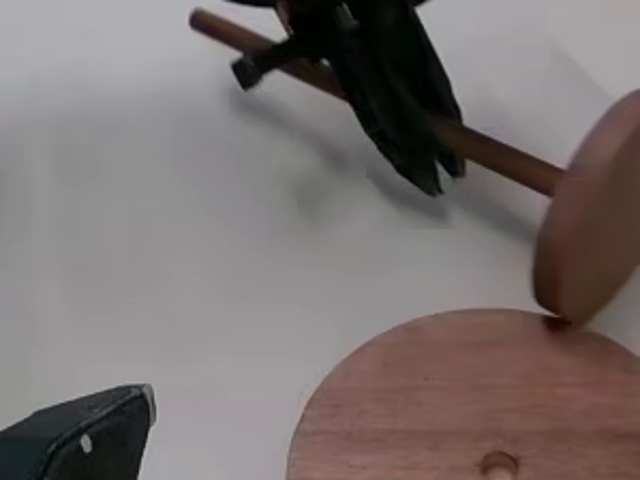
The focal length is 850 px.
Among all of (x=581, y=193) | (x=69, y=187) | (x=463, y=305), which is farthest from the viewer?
(x=69, y=187)

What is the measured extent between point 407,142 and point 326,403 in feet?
0.383

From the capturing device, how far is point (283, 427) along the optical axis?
0.298 metres

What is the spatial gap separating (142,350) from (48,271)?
0.217 feet

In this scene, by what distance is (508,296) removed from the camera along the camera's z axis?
13.18 inches

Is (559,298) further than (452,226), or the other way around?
(452,226)

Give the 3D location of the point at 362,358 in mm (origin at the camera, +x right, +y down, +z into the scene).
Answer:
(16, 44, 307)

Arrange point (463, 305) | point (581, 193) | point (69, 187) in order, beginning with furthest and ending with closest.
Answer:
point (69, 187) → point (463, 305) → point (581, 193)

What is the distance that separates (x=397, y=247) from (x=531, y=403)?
9.9 cm

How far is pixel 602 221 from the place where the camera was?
28.6 centimetres

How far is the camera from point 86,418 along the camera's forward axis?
0.276 feet

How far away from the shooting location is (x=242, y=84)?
405 mm

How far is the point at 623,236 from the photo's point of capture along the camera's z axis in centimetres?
30.4

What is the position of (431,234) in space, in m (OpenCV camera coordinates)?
(0.048, -0.002, 0.364)

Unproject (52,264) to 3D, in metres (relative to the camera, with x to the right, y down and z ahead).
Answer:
(-0.114, 0.011, 0.367)

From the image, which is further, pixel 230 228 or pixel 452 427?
pixel 230 228

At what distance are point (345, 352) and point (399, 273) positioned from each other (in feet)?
0.153

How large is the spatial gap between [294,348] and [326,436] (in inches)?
1.91

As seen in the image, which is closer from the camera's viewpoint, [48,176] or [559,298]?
[559,298]

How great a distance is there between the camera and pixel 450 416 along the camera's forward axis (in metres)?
0.285

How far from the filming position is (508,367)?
0.978 ft

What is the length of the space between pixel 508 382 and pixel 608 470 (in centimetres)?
4.6

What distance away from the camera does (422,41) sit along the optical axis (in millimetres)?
349
